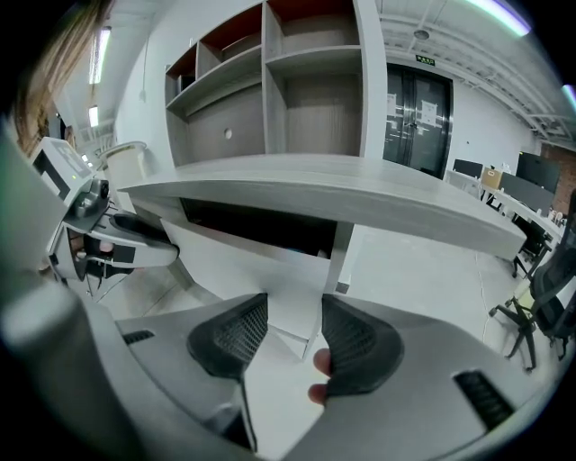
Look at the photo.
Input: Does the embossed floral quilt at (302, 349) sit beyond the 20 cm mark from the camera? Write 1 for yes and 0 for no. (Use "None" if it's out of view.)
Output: None
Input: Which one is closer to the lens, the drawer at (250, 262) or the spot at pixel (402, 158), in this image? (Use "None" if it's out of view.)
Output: The drawer at (250, 262)
